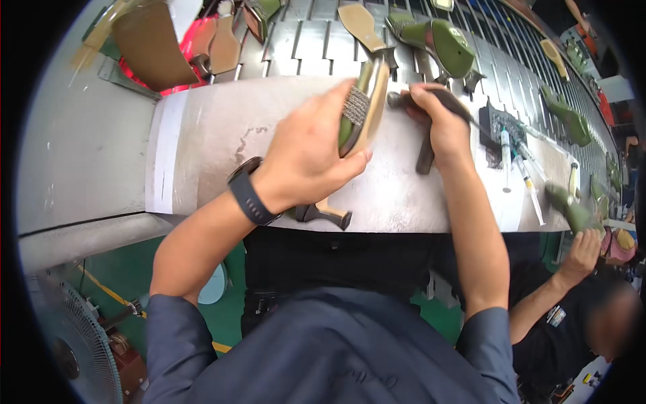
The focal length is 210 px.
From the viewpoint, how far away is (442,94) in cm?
21.8

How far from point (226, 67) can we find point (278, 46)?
0.395ft

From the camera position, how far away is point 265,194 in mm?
188

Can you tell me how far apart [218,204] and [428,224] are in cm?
30.6

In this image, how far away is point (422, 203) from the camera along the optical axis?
0.317 metres

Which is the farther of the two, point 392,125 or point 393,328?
point 392,125

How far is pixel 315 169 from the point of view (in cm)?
18.4

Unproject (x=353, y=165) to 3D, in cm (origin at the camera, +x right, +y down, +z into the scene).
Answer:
(2.0, -4.0, 20.9)

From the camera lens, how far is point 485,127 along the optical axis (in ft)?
0.935

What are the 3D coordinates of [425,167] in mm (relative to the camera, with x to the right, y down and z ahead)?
(138, -57, 289)

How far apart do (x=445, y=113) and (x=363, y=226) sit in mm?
204

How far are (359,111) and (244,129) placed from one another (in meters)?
0.201

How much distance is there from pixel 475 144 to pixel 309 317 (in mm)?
407

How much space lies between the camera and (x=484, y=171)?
315 millimetres

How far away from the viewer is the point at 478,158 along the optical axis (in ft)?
1.016

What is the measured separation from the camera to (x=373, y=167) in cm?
30.9

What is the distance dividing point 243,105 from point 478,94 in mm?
501

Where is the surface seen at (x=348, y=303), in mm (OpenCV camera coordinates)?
(24, 168, 327)

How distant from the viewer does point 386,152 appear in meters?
0.306
